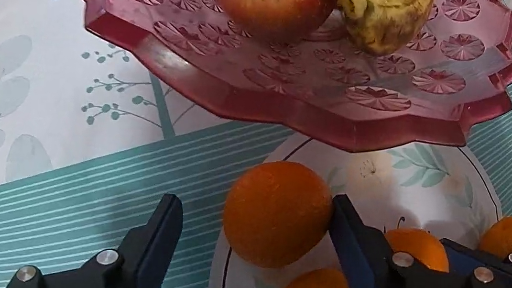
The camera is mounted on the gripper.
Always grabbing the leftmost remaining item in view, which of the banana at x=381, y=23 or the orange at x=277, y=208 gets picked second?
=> the banana
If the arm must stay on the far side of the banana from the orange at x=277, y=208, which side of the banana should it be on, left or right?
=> right
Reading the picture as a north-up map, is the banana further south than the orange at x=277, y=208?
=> no
